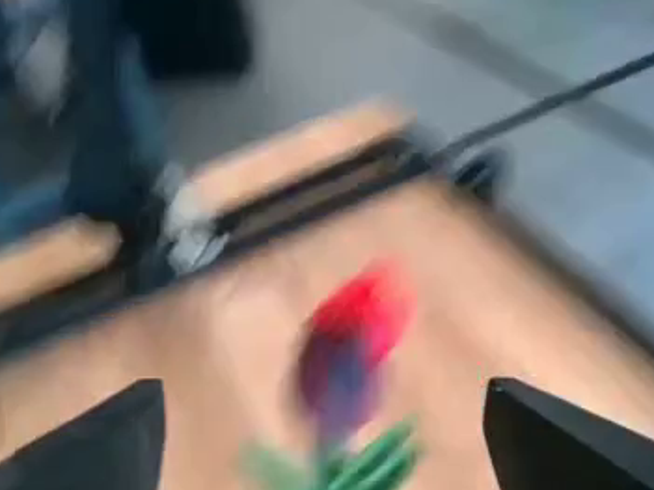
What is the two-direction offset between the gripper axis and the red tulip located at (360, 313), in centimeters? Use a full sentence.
In gripper coordinates, pointing the fingers straight at the red tulip located at (360, 313) calls for a shift of 2.5cm to the right and 2.8cm down.
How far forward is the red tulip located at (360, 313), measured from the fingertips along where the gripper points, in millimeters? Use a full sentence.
For the fingertips to be even with the red tulip located at (360, 313), the arm must advance 118mm.
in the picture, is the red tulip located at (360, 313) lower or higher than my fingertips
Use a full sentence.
The red tulip located at (360, 313) is higher in the picture.
